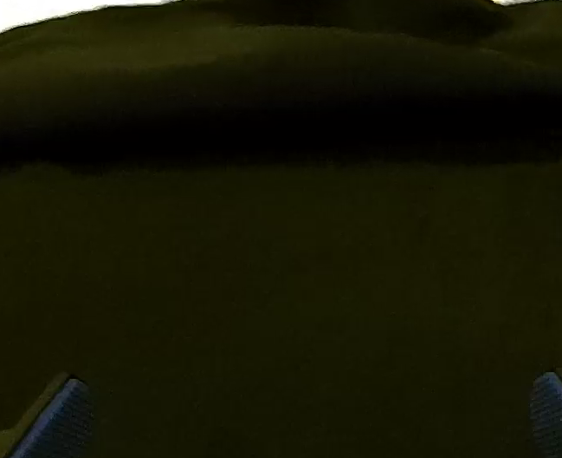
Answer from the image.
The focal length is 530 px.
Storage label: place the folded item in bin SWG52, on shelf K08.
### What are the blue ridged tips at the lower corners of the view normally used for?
They are normally used for gripping and holding objects.

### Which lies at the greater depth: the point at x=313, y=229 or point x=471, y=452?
point at x=313, y=229

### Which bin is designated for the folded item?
Bin SWG52

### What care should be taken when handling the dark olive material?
Lift it gently without snagging it.

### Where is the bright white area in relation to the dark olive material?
The bright white area is next to the upper edge of the dark olive material.

